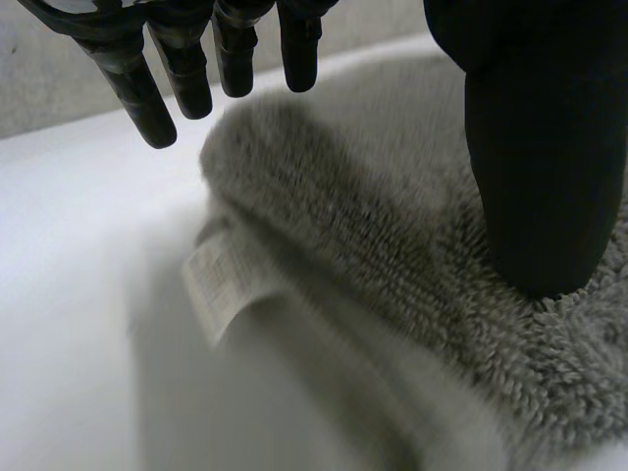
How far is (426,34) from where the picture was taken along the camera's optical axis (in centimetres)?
75.9

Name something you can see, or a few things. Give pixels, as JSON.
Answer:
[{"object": "towel", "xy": [392, 245]}, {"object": "white label", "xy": [218, 285]}]

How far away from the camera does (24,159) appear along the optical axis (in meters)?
0.44

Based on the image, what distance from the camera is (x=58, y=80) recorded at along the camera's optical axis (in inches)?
20.83

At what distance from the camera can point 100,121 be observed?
53.6 cm

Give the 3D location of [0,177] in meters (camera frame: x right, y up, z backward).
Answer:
(-0.334, 0.066, -0.406)

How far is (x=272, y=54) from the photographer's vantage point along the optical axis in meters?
0.65

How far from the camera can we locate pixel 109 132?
48.4cm

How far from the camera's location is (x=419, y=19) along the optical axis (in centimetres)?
75.0

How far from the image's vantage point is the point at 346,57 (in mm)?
685
